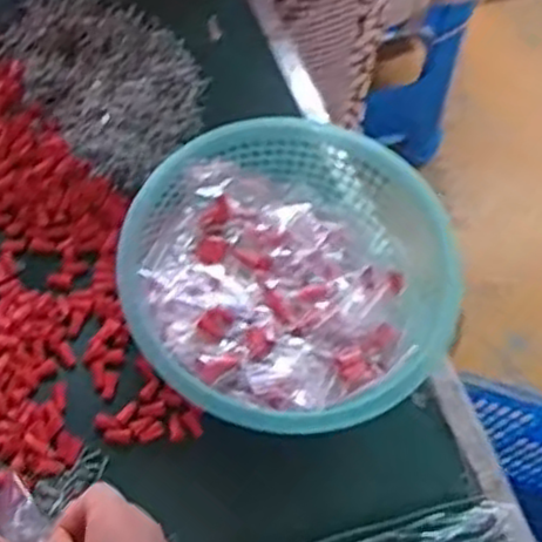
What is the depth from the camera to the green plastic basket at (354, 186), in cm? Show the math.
Edge pixels: (115, 274), (461, 274)
Physical size across the view ~ 29.7 cm
Size in pixels = 461 - 115 = 346 px
Focal length ~ 840 px
Distance from the camera = focal length * physical size / size in pixels = 840 * 29.7 / 346 = 72.1 cm
